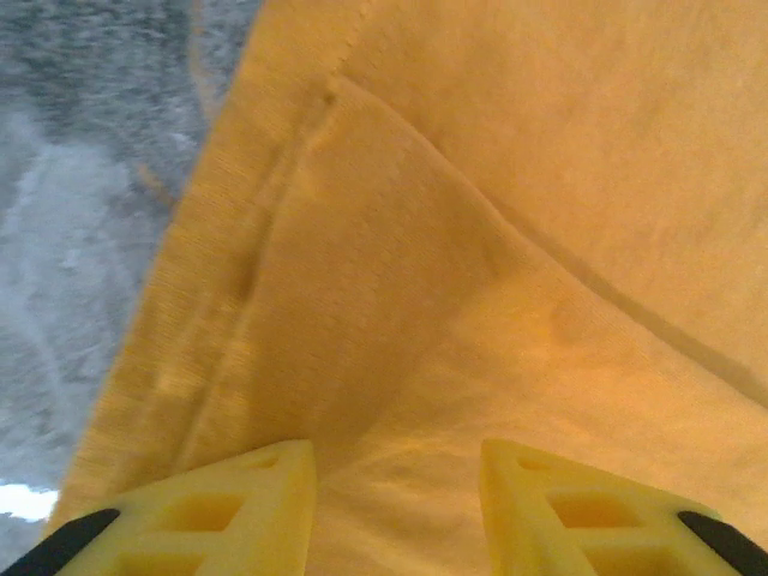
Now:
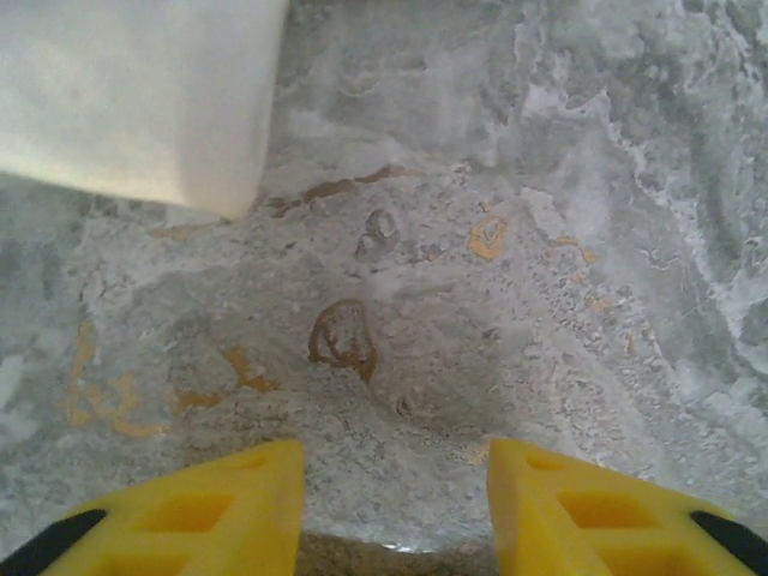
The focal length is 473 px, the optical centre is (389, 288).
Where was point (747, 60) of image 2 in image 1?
out of view
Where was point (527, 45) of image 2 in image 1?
out of view
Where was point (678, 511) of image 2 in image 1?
on the gripper
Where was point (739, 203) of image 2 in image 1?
out of view
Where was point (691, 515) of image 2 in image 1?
on the gripper
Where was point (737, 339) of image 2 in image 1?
out of view
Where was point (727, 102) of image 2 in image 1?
out of view
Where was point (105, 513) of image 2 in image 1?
on the gripper
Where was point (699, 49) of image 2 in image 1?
out of view
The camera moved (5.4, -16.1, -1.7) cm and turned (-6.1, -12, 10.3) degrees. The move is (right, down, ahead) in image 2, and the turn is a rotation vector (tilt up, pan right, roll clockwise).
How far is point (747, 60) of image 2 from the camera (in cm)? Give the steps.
In image 1: out of view, so can't triangulate
Depth by eye ≈ 9.4 cm
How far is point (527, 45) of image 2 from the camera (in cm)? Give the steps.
In image 1: out of view, so can't triangulate
Depth by eye ≈ 8.6 cm
